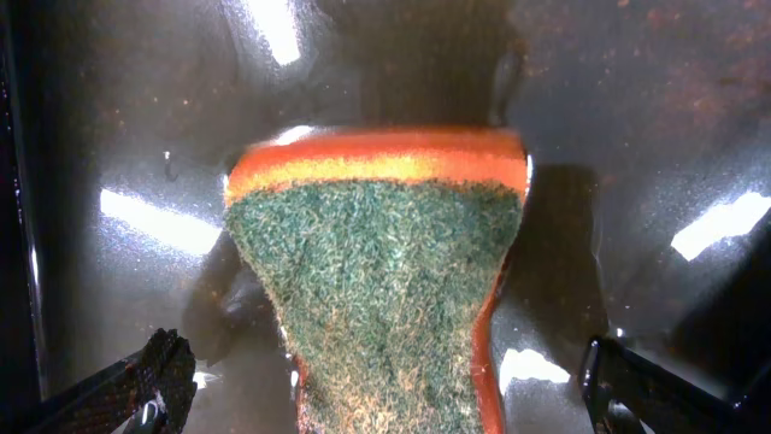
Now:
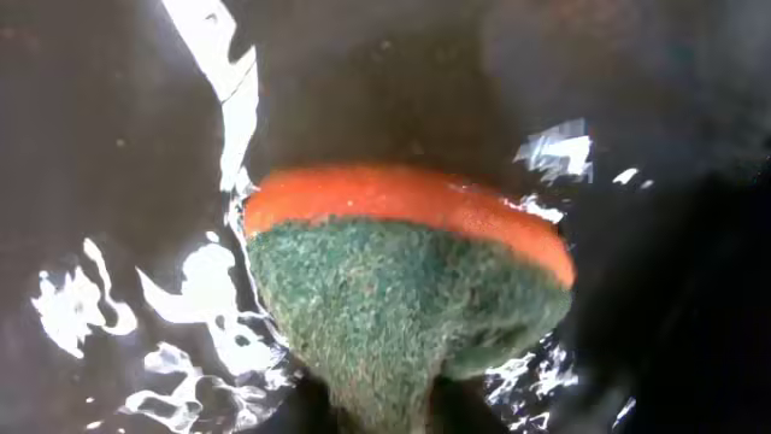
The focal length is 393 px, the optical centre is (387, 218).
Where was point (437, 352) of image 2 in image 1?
moved
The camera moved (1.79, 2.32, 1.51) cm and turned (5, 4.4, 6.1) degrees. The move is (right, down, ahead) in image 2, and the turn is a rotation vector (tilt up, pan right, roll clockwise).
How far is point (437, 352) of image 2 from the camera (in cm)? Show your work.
In image 1: it moved, so can't triangulate
Depth by eye ~ 7.2 cm
